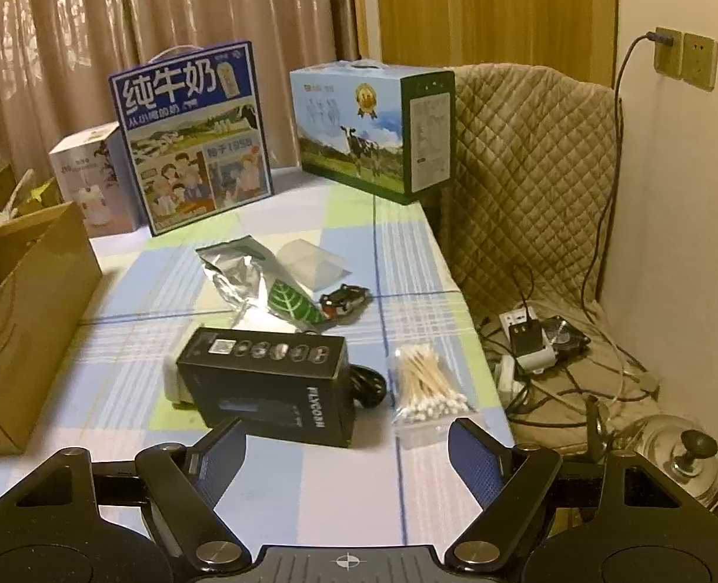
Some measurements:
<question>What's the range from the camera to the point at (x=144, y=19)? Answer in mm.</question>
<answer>Depth: 1285mm.</answer>
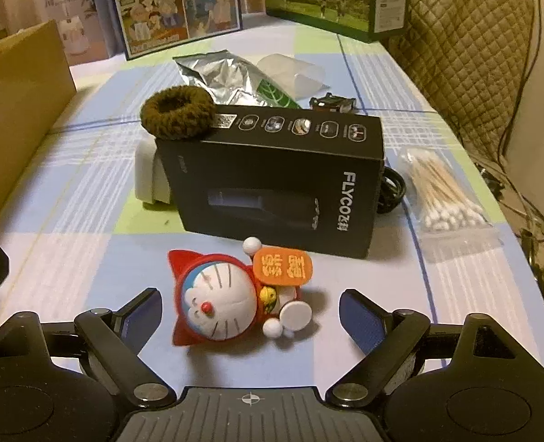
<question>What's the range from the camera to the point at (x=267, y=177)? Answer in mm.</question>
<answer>Depth: 185mm.</answer>
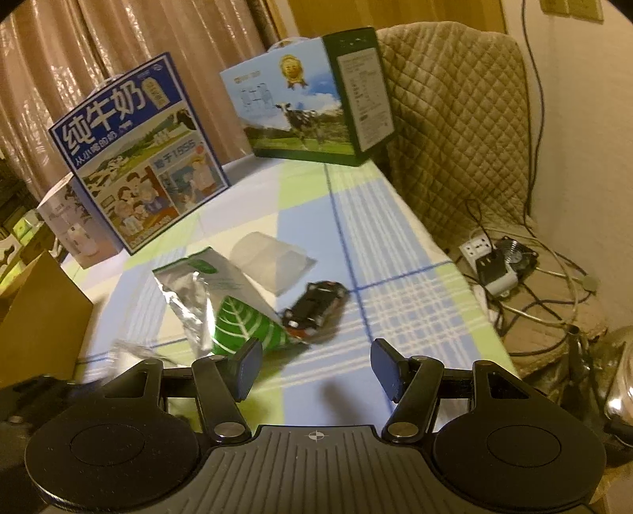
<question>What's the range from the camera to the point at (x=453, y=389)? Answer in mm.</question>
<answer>Depth: 81mm.</answer>
